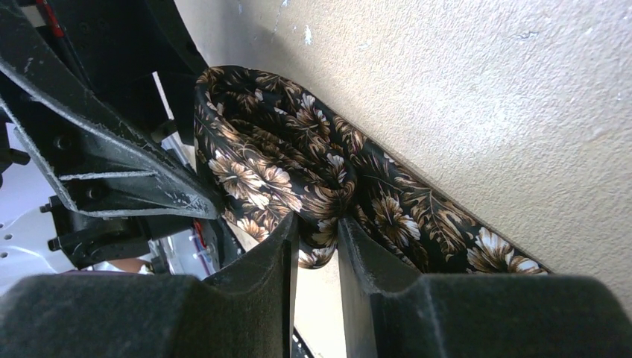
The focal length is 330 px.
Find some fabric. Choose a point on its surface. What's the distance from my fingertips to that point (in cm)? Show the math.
Where the fingertips would meet: pixel (318, 217), depth ~ 15.0 cm
Fabric: pixel (293, 162), depth ~ 13.3 cm
Ahead = object depth - fingertip depth = 13.3 - 15.0 = -1.7 cm
Right of the fingertips ~ -1.0 cm
Down from the fingertips ~ -2.4 cm
Total distance = sqrt(ahead**2 + right**2 + down**2) = sqrt((-1.7)**2 + (-1.0)**2 + (-2.4)**2) = 3.1 cm
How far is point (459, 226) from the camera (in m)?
0.101
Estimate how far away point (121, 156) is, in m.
0.150
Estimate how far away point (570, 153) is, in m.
0.074
